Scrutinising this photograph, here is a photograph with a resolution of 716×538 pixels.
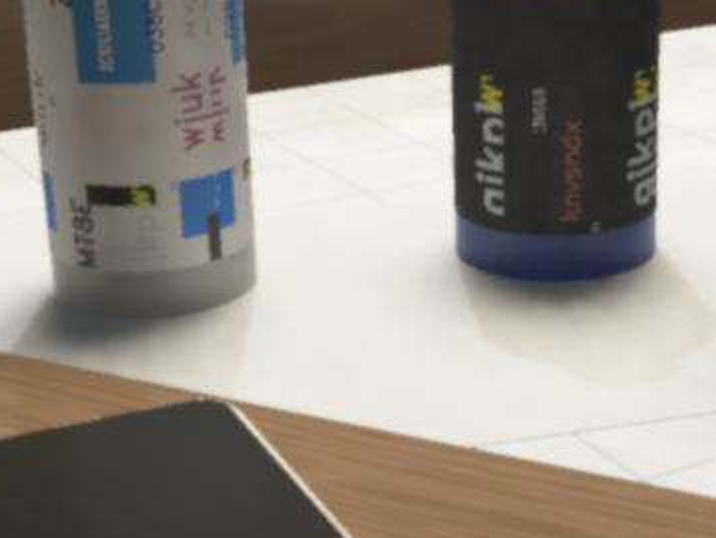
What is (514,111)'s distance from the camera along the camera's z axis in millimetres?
527

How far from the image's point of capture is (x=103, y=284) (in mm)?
525

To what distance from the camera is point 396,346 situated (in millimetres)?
499

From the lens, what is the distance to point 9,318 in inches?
20.97

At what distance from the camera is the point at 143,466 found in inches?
15.30

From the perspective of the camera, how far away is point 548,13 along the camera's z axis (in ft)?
1.686

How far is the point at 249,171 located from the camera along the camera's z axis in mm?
540
